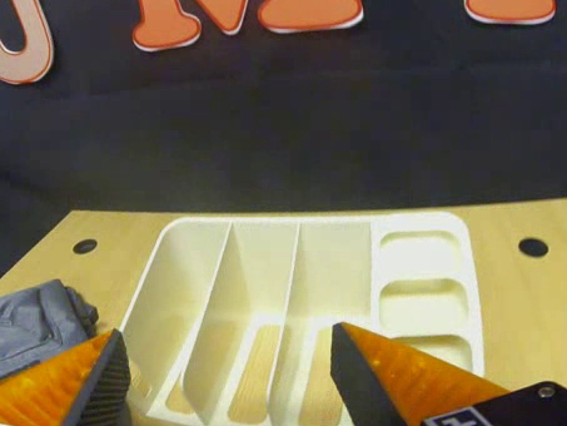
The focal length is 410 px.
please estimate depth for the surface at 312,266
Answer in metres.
0.461 metres
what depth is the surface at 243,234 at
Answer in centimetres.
45.9 centimetres
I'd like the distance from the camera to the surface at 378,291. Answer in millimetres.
339 millimetres
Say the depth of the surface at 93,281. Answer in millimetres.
659 millimetres
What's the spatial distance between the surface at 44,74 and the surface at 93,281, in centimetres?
44.8 centimetres
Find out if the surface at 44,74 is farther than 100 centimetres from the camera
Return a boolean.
false
